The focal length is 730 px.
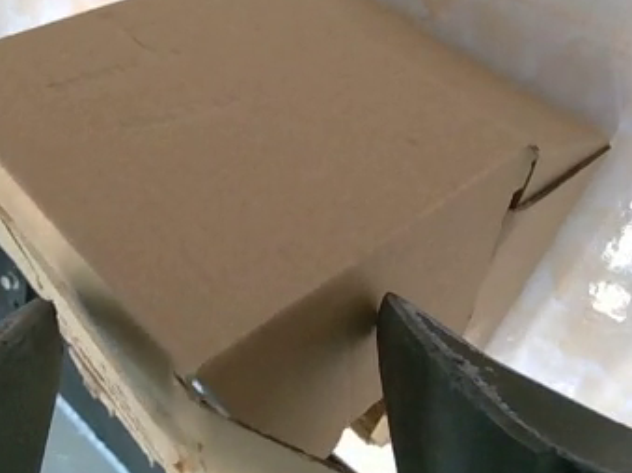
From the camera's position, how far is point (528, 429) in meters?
0.087

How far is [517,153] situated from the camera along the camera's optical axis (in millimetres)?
173

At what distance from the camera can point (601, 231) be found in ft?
0.779

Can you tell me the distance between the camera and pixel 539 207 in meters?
0.212

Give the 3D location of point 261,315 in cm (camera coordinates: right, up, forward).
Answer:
(-0.9, -1.3, 12.4)

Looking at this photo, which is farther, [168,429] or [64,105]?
[64,105]

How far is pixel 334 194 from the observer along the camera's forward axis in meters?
0.150

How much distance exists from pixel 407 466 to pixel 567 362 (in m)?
0.147

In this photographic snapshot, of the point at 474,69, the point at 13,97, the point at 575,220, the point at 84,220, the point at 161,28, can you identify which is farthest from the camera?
the point at 575,220

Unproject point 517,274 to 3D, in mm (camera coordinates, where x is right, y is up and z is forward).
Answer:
(63, -12, 238)

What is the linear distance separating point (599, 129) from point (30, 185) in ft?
0.550

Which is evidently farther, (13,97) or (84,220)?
(13,97)

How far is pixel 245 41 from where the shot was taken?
188mm

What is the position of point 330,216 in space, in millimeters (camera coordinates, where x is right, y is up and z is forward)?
(3, 4, 145)

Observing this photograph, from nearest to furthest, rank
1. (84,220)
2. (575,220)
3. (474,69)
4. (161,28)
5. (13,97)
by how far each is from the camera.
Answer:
(84,220) → (13,97) → (161,28) → (474,69) → (575,220)

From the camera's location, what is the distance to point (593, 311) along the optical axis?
0.247 metres

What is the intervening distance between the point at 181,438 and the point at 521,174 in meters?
0.101

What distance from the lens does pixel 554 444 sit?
3.22 inches

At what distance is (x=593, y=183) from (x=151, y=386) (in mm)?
161

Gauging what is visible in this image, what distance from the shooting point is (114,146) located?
14.9 centimetres

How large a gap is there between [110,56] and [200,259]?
0.070 m

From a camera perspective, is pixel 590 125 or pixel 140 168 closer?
pixel 140 168

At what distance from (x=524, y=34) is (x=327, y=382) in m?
0.136
